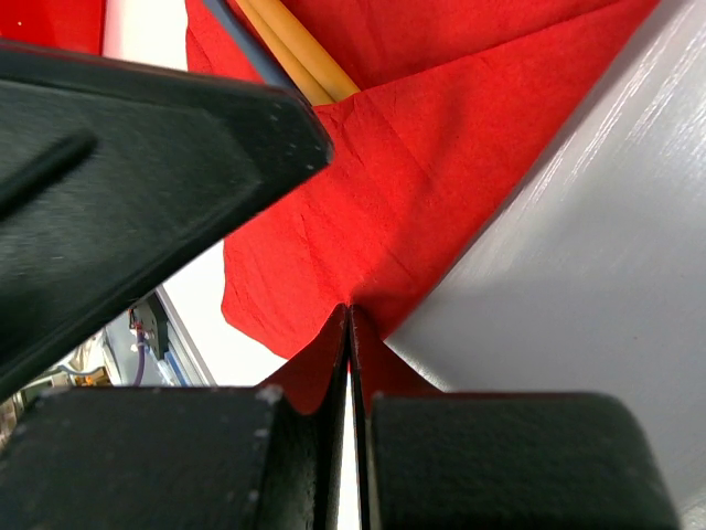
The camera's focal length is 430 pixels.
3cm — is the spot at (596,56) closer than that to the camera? Nope
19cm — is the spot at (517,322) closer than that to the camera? Yep
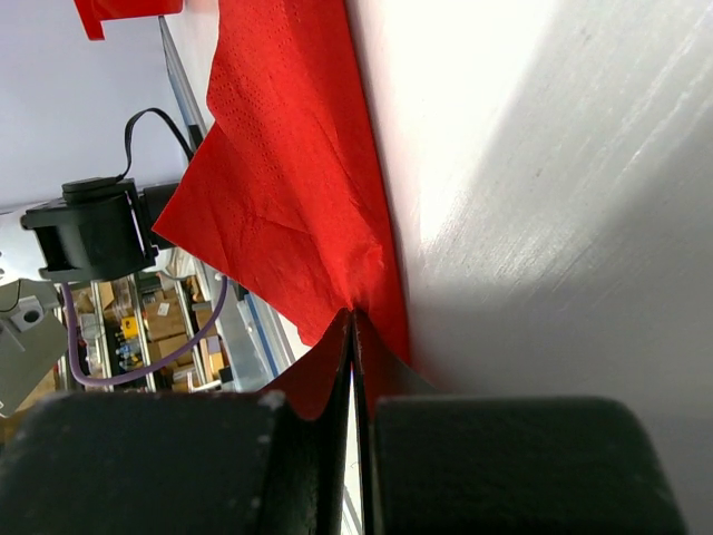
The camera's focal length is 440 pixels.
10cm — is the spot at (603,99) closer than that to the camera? Yep
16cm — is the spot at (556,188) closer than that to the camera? Yep
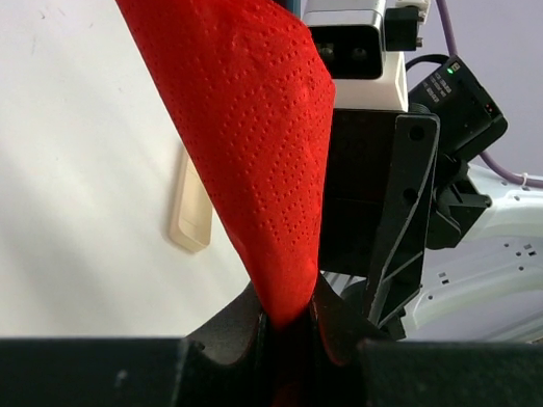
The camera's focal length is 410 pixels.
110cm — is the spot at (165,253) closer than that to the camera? Yep
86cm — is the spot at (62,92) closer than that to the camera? Yep
